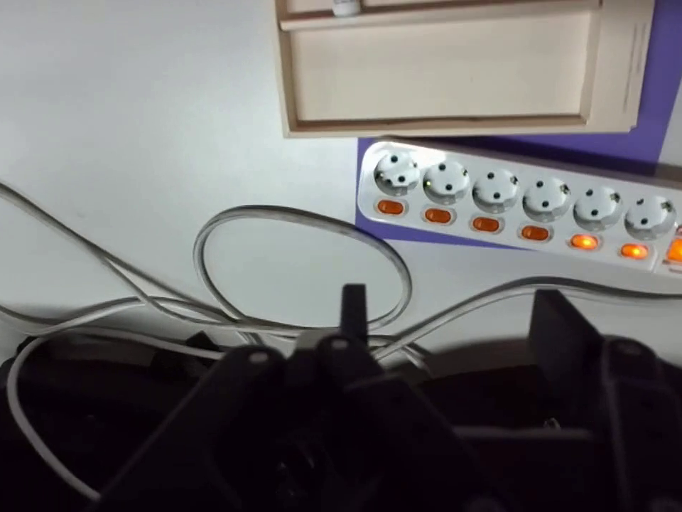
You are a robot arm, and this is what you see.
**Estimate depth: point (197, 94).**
0.469 m

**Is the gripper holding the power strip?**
No, the gripper is not holding the power strip.

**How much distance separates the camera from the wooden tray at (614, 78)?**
0.399 m

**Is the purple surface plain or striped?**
Plain

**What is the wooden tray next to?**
The wooden tray is next to a white power strip.

